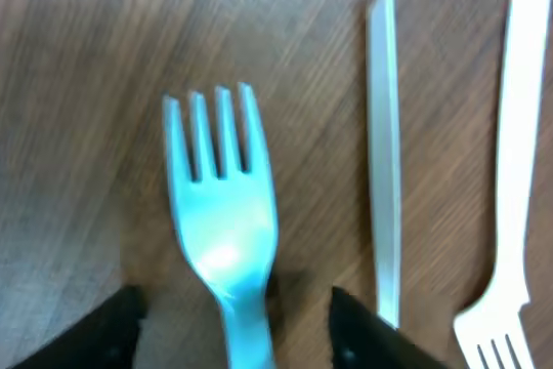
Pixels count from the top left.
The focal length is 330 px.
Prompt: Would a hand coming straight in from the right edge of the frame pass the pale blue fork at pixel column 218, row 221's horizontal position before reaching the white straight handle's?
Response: no

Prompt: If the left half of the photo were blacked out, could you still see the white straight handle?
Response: yes

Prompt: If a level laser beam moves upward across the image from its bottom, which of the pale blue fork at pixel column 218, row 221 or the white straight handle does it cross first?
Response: the pale blue fork

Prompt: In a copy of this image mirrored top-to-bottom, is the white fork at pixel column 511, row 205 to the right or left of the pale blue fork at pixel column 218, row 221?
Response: right

